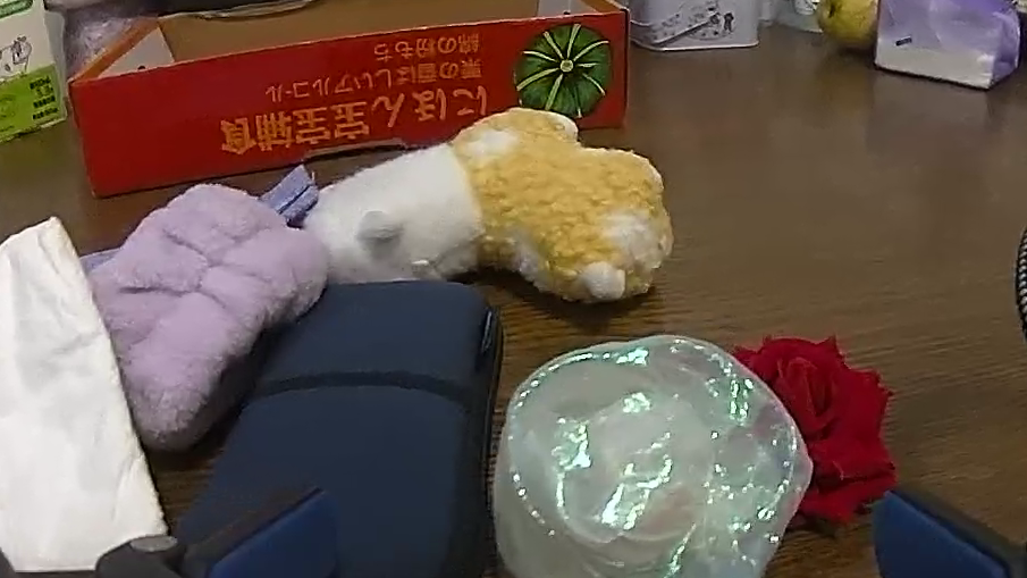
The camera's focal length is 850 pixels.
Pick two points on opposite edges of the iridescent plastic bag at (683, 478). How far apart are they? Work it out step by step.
True size: about 6.2 cm
Edges: (493, 499), (810, 464)
Size in the image = sqrt((810 - 493)^2 + (499 - 464)^2) = 319 px
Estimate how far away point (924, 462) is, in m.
0.227
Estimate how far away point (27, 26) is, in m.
0.546
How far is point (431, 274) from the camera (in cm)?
29.5
